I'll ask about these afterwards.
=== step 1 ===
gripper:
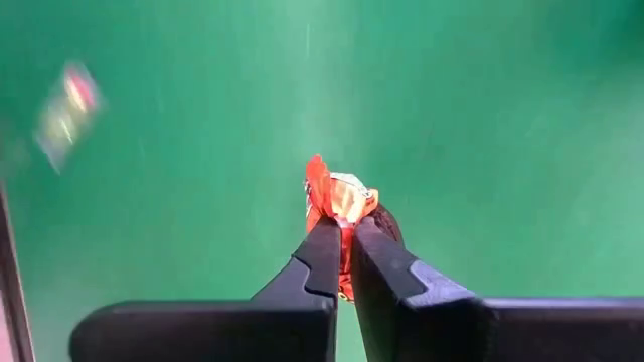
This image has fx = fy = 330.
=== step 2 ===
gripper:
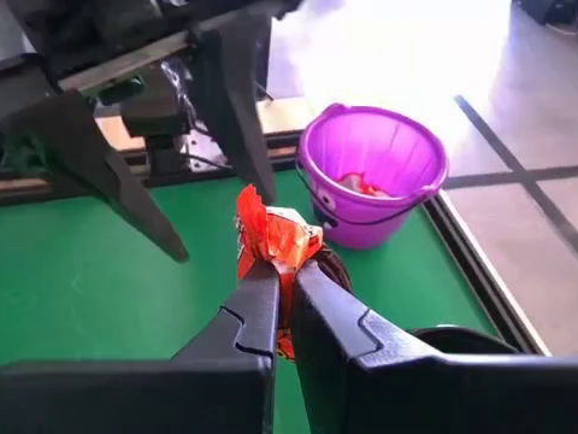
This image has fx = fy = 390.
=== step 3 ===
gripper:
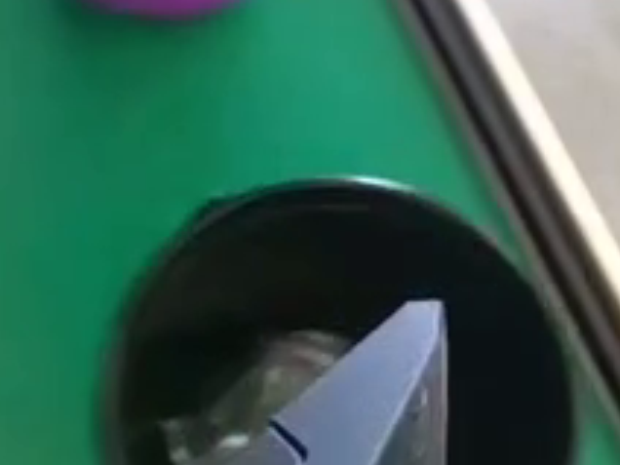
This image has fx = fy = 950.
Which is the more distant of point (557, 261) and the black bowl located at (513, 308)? Point (557, 261)
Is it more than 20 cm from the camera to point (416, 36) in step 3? Yes
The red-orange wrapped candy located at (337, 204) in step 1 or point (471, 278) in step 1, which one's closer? The red-orange wrapped candy located at (337, 204) in step 1
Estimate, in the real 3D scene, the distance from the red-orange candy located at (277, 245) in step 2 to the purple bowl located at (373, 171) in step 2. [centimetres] Around 47.5 cm
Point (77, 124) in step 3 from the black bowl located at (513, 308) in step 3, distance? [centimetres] Around 22.9 cm
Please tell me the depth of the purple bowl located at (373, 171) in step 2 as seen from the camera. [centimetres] Around 55.9 cm
